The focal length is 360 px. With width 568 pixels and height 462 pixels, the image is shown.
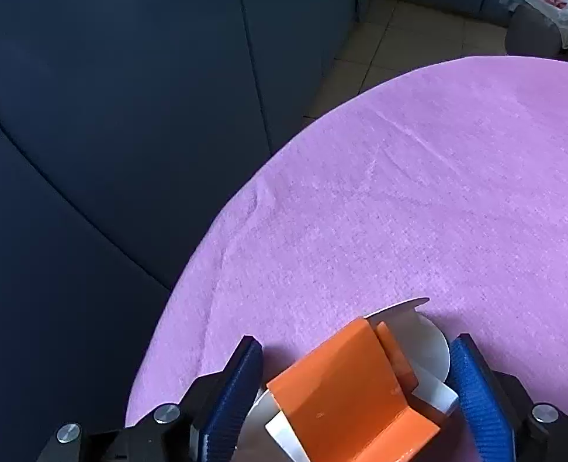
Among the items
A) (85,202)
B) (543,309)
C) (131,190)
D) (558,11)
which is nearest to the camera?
(543,309)

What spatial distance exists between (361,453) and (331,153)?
5.06 inches

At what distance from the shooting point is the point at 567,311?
0.374 ft

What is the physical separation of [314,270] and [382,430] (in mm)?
71

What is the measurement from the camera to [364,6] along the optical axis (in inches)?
44.73

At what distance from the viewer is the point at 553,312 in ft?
0.38

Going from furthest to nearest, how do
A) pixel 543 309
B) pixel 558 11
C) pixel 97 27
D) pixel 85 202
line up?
1. pixel 558 11
2. pixel 85 202
3. pixel 97 27
4. pixel 543 309

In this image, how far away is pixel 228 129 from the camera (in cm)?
57.4

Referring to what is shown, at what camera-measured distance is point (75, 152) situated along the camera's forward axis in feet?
0.93

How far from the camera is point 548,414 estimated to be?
0.06 m

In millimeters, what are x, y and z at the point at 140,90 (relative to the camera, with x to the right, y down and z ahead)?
(-158, -147, 343)

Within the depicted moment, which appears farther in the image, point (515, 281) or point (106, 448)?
point (515, 281)

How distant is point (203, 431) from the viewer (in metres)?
0.07

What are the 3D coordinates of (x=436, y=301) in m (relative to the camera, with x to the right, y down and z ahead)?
(0.058, 0.027, 0.127)

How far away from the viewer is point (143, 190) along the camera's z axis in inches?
15.77

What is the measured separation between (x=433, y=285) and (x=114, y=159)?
32.7 centimetres

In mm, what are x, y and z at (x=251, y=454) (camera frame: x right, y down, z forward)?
(-14, 71, 101)

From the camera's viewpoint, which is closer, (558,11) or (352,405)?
(352,405)

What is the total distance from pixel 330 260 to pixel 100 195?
0.927ft

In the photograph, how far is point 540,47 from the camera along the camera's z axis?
96.9cm

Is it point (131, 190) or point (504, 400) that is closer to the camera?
point (504, 400)

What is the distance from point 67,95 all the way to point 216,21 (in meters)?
0.26

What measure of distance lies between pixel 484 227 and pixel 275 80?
25.17 inches
